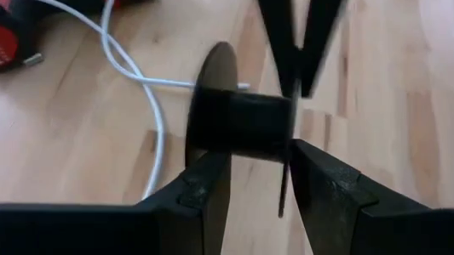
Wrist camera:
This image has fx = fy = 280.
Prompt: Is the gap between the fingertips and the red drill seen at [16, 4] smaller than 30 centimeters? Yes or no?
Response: Yes

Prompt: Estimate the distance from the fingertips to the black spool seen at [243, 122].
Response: 13 millimeters

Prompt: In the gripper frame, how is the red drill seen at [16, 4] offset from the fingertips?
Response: Left: 185 millimeters / up: 56 millimeters / forward: 139 millimeters

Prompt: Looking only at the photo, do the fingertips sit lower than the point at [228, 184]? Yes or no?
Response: No

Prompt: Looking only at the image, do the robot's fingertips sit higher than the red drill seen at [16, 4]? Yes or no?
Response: No

